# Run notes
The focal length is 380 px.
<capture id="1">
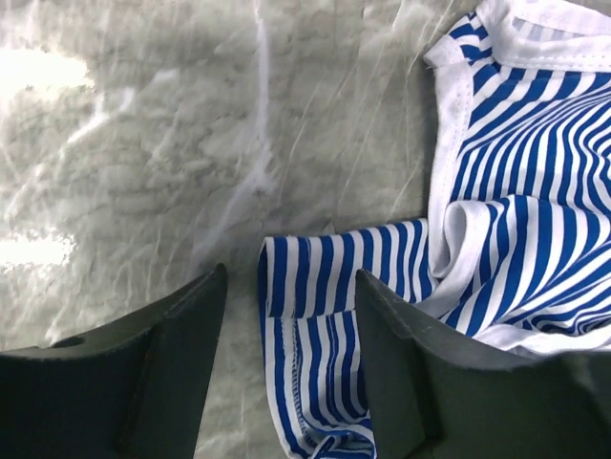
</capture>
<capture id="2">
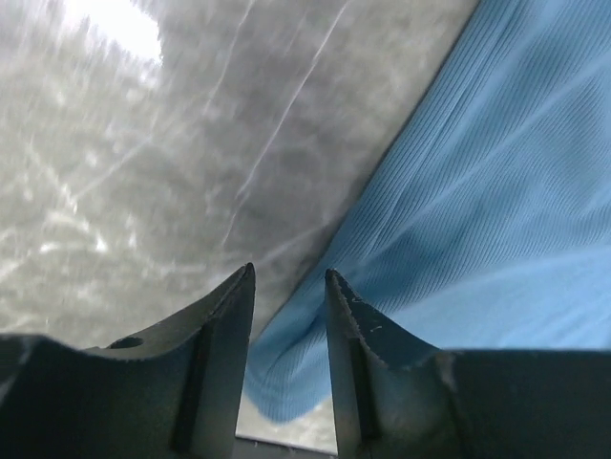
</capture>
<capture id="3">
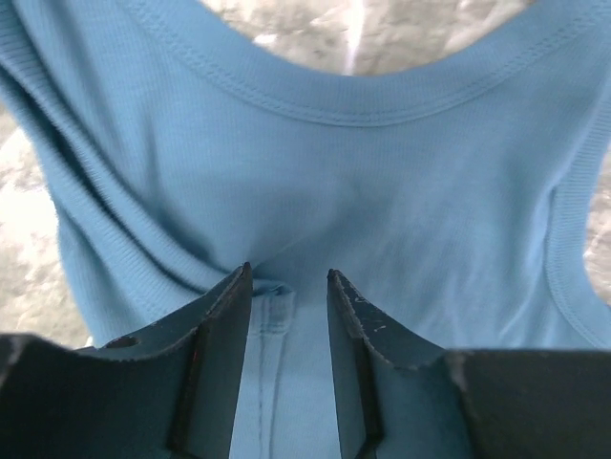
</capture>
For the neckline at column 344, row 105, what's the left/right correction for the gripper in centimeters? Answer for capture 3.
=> right 2.1
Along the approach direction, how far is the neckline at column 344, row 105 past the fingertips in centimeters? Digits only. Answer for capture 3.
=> 5.2
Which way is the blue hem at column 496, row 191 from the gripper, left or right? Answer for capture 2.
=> right
